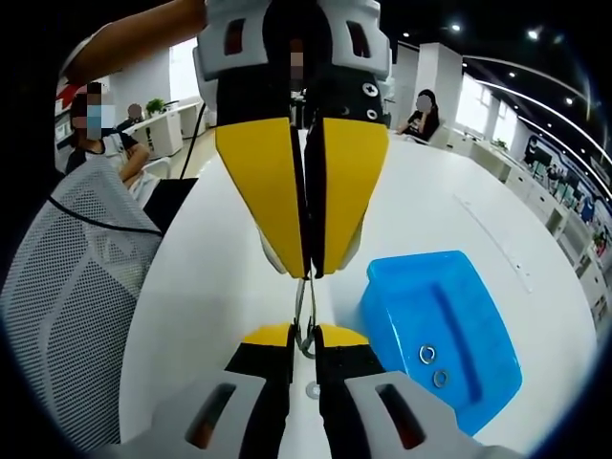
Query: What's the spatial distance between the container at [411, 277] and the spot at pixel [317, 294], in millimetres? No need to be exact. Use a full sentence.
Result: Measured point to point, the container at [411, 277] and the spot at pixel [317, 294] are 95 millimetres apart.
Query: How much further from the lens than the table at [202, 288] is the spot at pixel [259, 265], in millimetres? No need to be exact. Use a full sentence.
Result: The depth of the spot at pixel [259, 265] minus the depth of the table at [202, 288] comes out to 31 millimetres.
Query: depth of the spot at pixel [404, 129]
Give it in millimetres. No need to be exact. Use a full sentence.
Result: In this image, the depth of the spot at pixel [404, 129] is roughly 1943 millimetres.
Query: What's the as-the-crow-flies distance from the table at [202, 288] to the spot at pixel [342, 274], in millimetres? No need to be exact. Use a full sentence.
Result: The distance from the table at [202, 288] to the spot at pixel [342, 274] is 150 millimetres.
